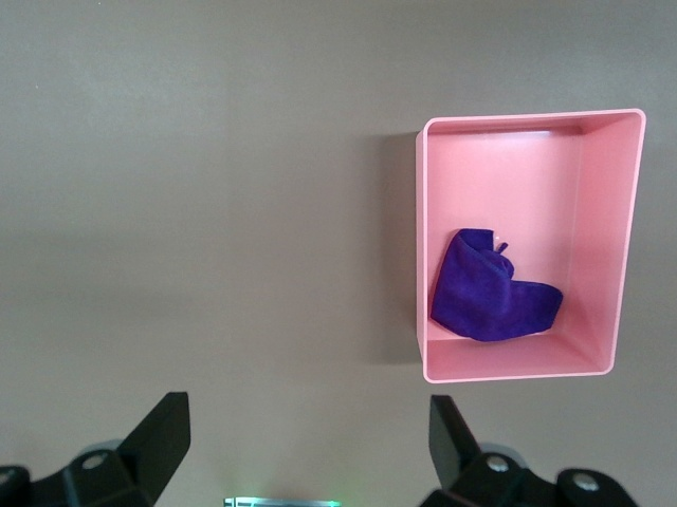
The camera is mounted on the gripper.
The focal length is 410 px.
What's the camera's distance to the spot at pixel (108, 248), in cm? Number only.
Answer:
57.5
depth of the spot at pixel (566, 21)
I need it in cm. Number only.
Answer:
50.5
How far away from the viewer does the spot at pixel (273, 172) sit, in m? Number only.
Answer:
0.550
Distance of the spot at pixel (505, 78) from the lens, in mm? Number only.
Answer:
522
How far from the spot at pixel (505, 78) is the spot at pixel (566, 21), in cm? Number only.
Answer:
9.7
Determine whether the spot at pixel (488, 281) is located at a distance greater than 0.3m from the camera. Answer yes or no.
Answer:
Yes.
